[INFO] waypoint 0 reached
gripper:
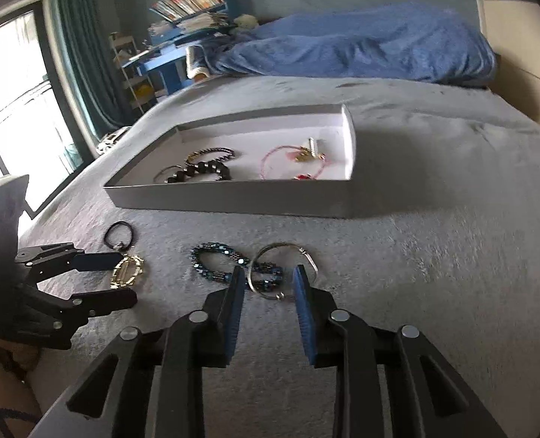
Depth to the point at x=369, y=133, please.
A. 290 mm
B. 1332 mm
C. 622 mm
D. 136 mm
A.
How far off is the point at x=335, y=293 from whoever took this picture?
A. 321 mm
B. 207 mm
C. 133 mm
C.
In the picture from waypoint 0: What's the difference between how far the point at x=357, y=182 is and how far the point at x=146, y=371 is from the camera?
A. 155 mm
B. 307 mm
A.
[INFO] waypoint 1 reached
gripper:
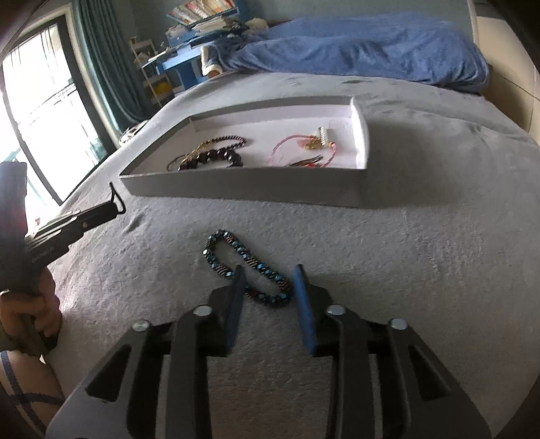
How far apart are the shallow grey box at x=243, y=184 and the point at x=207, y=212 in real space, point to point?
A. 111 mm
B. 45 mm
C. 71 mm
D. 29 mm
B.
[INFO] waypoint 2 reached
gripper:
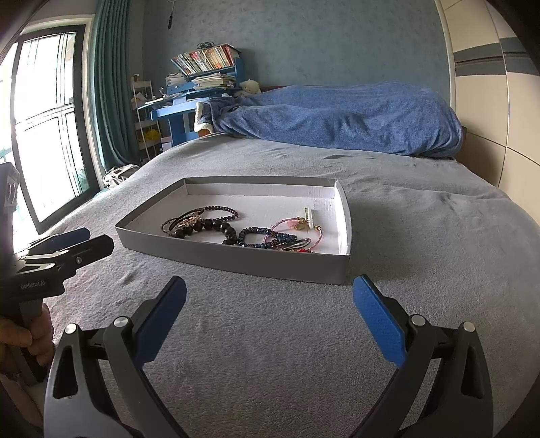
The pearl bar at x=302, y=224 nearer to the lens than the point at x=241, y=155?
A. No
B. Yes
B.
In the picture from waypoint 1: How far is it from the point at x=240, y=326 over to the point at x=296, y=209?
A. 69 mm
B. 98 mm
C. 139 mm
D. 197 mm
B.
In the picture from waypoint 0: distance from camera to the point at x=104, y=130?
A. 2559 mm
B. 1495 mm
B.
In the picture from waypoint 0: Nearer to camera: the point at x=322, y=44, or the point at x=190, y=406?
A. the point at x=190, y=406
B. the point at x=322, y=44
A.
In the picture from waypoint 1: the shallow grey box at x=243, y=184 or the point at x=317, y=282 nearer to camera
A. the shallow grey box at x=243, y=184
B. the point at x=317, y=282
B.
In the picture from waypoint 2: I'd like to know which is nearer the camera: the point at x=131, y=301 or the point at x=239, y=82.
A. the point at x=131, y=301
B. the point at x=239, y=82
A.
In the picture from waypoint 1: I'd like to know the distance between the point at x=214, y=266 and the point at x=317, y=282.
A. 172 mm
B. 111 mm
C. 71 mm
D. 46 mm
C.
